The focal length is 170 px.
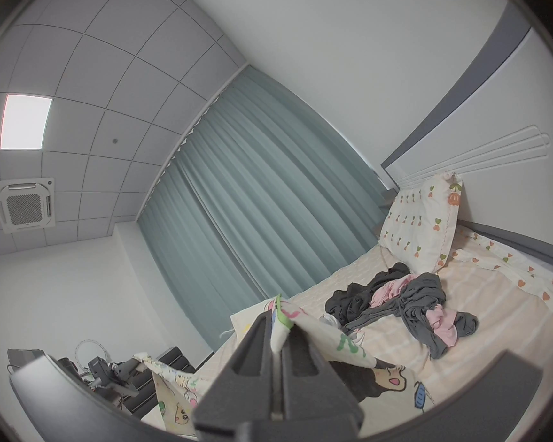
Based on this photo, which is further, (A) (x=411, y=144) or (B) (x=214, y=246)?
(B) (x=214, y=246)

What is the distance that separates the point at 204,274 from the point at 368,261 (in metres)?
2.01

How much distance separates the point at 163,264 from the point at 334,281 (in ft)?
9.00

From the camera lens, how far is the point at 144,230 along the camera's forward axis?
8.541 feet

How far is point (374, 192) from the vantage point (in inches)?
55.90

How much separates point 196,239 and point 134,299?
171.0 cm

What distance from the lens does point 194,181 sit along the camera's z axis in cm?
204.4

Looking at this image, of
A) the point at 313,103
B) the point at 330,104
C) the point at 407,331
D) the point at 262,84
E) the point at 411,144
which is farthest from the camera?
the point at 262,84

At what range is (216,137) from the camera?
1.89m

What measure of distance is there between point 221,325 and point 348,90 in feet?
9.50

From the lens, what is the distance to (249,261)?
1836mm

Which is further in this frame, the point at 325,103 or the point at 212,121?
the point at 212,121

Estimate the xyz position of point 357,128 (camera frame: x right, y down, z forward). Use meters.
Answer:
(0.569, -0.651, 1.009)

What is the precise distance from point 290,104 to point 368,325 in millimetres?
1947

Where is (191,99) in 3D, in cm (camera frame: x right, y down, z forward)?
(-105.4, -155.4, 165.6)

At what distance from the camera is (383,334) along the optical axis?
405 mm

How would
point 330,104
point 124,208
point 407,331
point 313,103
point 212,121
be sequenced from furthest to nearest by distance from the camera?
point 124,208, point 212,121, point 313,103, point 330,104, point 407,331

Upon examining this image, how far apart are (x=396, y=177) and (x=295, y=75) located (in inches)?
43.43

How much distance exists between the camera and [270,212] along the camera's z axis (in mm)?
1722

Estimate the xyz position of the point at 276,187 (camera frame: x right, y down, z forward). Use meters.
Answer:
(-0.004, -0.344, 1.686)

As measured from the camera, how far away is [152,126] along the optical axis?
5.175ft

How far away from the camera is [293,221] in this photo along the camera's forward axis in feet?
5.42

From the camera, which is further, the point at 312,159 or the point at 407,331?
the point at 312,159
